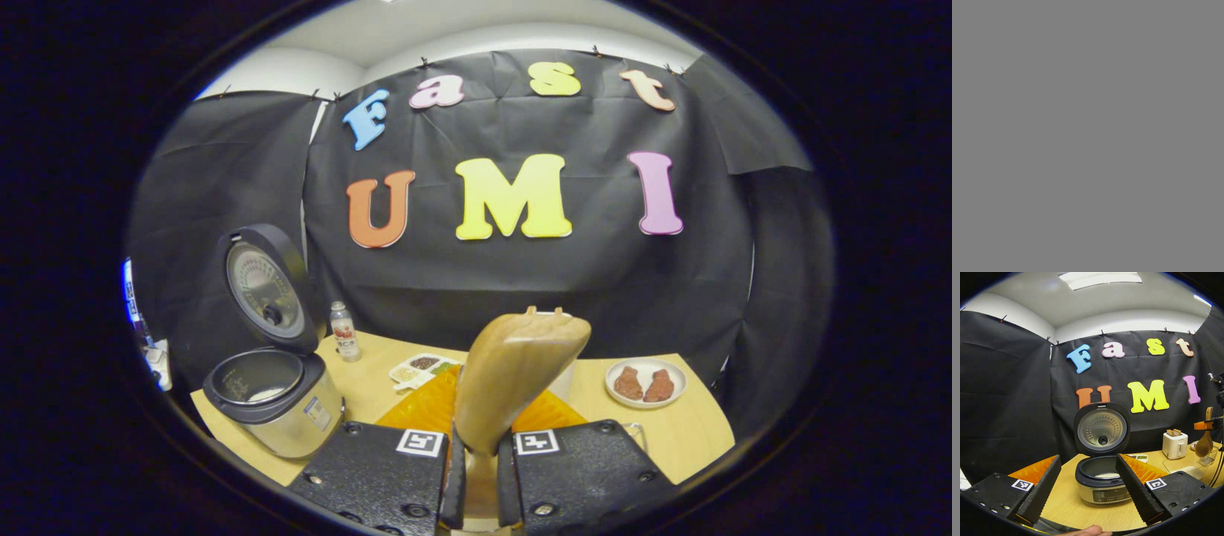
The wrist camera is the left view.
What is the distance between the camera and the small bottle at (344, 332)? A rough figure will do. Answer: 563 millimeters
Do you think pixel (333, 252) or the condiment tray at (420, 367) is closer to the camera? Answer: The condiment tray at (420, 367)
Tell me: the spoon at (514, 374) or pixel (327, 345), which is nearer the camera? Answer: The spoon at (514, 374)
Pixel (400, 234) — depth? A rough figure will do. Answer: 802 millimeters
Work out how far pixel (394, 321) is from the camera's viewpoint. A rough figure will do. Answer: 839 millimeters
